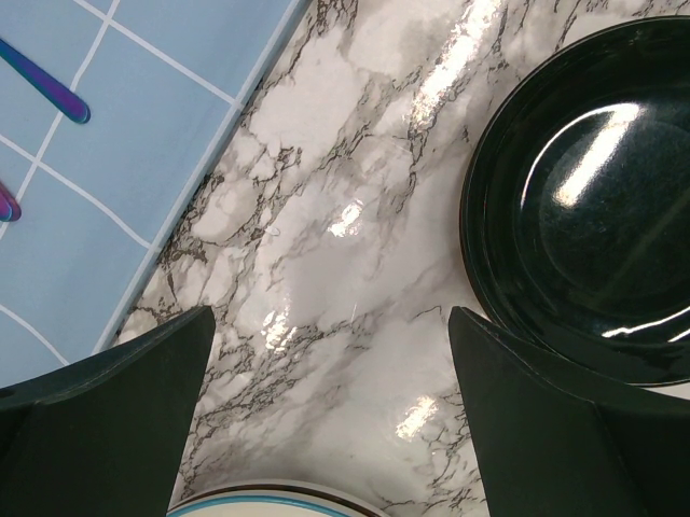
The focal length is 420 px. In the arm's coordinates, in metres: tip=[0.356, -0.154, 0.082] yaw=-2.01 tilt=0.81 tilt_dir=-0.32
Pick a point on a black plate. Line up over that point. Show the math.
Black plate: at (576, 210)
Spot straight below the gripper: (351, 291)
Error right in the image ≈ 0.103 m
Error up in the image ≈ 0.040 m
Image right, in the arm's axes = (cos(yaw), sin(yaw)) = (cos(-2.01), sin(-2.01)) = (-0.425, -0.905)
Image up, in the arm's axes = (-sin(yaw), cos(yaw)) = (0.905, -0.425)
Move = error right * image right + error up * image up = 0.103 * (-0.425, -0.905) + 0.040 * (0.905, -0.425) = (-0.008, -0.110) m
Goal = tip + move = (0.356, -0.154) + (-0.008, -0.110) = (0.348, -0.264) m
Distance to move = sqrt((-0.008)^2 + (-0.110)^2) = 0.110 m
Lined up before the move (within 0.02 m)? 0.110 >= 0.02, so no
